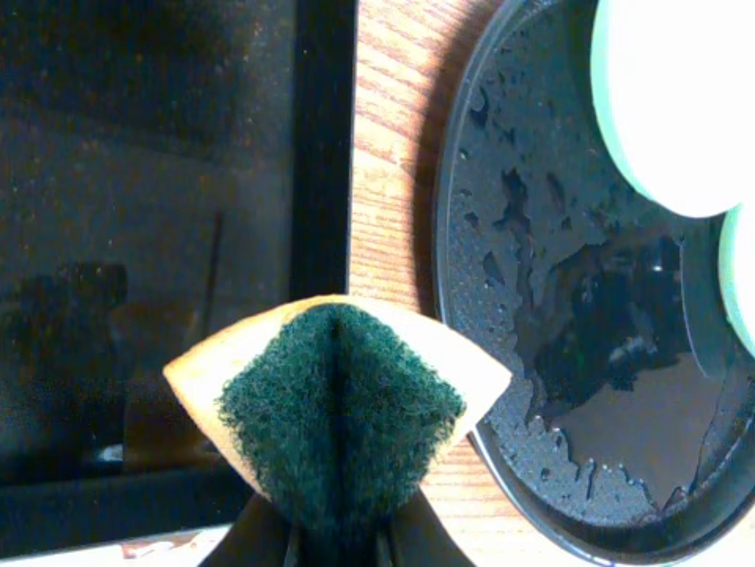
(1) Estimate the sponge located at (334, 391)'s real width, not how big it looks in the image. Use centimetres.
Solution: Maybe 3.4 cm.
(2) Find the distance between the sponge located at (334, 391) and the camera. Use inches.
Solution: Roughly 2.9 in.
